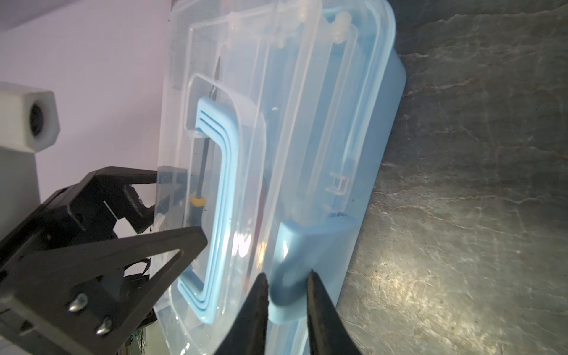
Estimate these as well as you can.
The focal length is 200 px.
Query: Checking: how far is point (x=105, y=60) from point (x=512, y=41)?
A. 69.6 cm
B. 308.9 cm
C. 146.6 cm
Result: A. 69.6 cm
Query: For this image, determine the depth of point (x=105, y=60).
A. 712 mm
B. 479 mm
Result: B. 479 mm
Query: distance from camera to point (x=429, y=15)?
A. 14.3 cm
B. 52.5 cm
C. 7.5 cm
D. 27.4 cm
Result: A. 14.3 cm
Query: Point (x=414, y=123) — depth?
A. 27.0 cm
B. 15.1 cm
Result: B. 15.1 cm
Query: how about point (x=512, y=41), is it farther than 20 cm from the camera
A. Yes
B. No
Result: B. No
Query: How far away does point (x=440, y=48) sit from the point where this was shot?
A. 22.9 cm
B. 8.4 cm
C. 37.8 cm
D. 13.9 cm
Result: D. 13.9 cm
